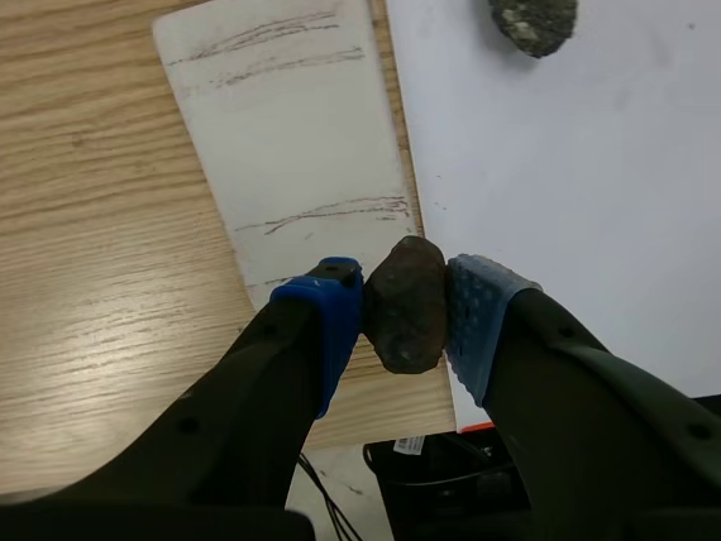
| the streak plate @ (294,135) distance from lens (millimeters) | 155 |
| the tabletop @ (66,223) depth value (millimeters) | 183 |
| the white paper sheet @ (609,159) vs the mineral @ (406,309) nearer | mineral |
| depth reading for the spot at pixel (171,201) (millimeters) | 178 |
